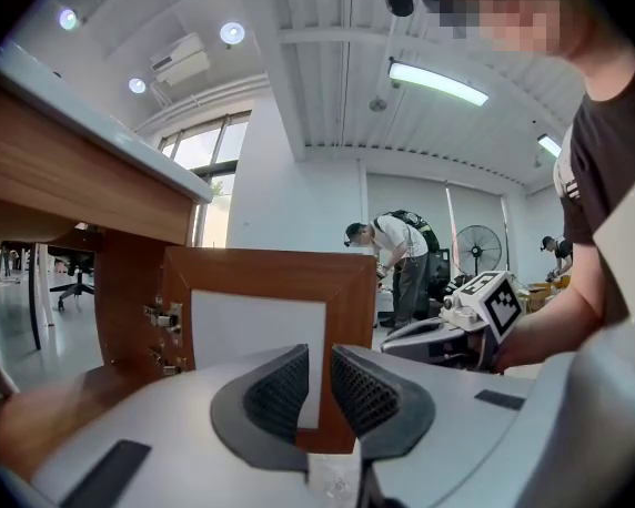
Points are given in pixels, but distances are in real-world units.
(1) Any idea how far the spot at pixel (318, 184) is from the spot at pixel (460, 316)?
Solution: About 2.89 m.
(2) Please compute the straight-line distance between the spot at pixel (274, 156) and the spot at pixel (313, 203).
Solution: About 1.23 m.
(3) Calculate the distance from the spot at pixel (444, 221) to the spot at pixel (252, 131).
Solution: About 4.26 m.
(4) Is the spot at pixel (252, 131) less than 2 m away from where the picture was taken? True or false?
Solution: False.
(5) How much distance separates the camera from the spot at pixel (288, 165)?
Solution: About 2.82 m.
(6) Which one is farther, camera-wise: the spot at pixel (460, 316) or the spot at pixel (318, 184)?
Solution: The spot at pixel (318, 184).
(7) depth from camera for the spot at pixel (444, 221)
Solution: About 2.78 m.
